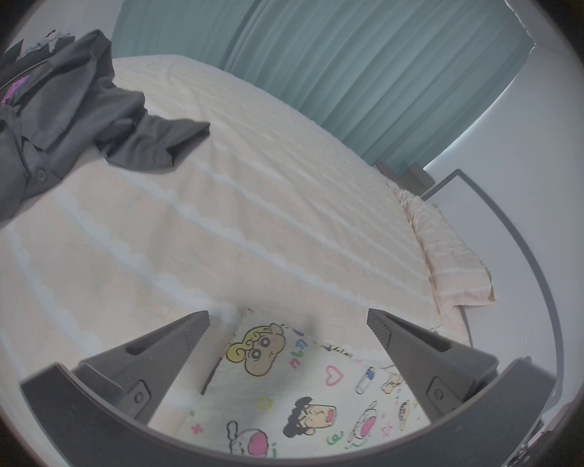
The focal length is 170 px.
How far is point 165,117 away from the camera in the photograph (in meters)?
0.223

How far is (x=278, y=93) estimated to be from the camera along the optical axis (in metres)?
0.975

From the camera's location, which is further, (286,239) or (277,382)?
(286,239)

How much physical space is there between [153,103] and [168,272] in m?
0.368

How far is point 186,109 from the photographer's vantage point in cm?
27.0

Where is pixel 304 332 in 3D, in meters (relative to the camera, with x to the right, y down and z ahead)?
(0.014, 0.103, 0.160)

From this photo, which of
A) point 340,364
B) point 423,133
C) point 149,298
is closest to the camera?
point 149,298

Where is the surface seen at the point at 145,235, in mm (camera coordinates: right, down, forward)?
(-137, 2, 124)

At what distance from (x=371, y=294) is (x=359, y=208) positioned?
24.3 centimetres

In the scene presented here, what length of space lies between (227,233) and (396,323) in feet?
0.554

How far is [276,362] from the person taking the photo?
12.8 cm

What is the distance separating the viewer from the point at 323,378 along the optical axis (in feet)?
0.453

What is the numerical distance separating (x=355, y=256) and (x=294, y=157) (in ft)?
0.886

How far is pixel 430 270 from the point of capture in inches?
19.59

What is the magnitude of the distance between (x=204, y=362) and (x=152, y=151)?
23.4 cm

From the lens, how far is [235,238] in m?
0.178

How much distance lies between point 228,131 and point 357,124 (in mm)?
1164

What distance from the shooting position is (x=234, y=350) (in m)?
0.116

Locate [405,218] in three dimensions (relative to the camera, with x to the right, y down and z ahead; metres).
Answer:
(0.521, -0.069, 0.678)

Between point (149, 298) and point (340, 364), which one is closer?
point (149, 298)

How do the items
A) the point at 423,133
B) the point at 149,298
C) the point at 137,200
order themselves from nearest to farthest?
the point at 149,298 < the point at 137,200 < the point at 423,133

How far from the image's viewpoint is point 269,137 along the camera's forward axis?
388mm

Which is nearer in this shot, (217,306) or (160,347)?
(160,347)
